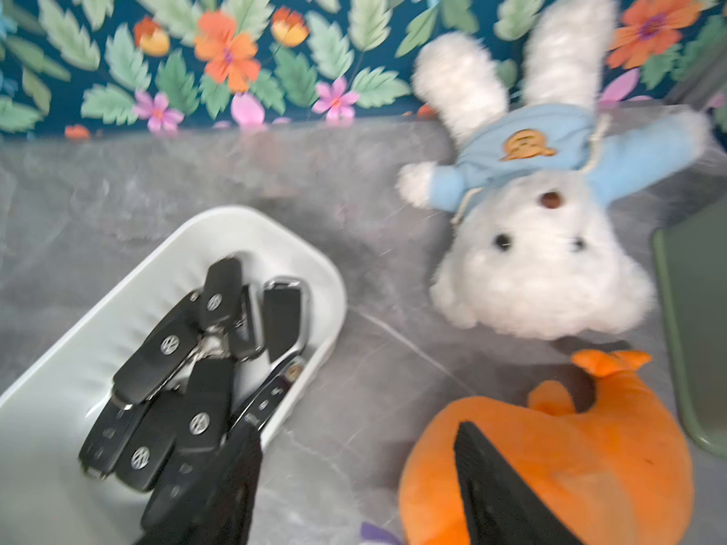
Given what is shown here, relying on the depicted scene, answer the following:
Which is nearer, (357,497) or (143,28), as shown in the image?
(357,497)

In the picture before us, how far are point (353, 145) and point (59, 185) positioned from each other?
36.8 centimetres

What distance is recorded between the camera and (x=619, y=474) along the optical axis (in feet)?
0.565

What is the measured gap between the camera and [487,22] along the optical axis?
342mm

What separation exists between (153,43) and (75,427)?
0.380 metres

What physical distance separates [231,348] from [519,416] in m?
0.214

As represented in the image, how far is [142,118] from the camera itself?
1.330 ft

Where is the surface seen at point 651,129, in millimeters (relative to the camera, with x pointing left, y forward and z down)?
(-226, 252, -106)

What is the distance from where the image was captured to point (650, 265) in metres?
0.312

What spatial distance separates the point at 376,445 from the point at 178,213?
1.006ft

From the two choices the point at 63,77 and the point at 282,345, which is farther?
the point at 63,77

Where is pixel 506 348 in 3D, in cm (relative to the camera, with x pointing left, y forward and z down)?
(-12.5, 27.7, 6.2)

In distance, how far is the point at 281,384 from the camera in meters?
0.238

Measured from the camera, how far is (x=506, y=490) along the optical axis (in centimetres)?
6.9

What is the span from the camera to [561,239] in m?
0.218

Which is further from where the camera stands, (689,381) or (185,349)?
(689,381)

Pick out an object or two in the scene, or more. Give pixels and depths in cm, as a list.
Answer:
- orange plush toy (560, 453): 17.2 cm
- car keys (206, 393): 23.5 cm

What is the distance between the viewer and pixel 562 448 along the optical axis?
17.5 centimetres
